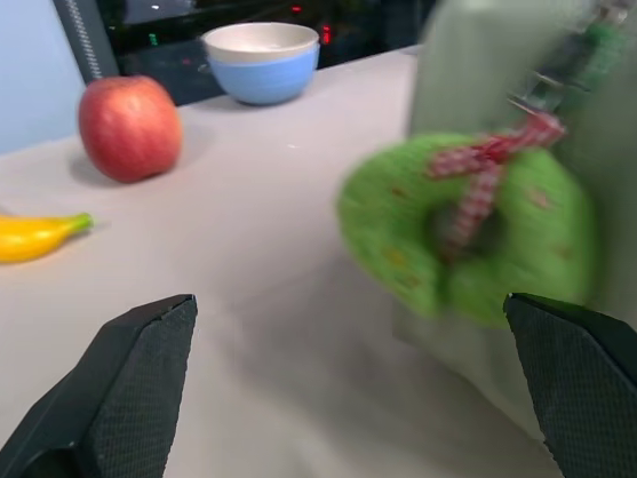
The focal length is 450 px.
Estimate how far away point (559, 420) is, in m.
0.079
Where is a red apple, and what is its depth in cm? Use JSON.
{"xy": [130, 132], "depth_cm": 38.1}
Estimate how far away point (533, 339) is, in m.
0.090
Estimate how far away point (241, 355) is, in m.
0.227
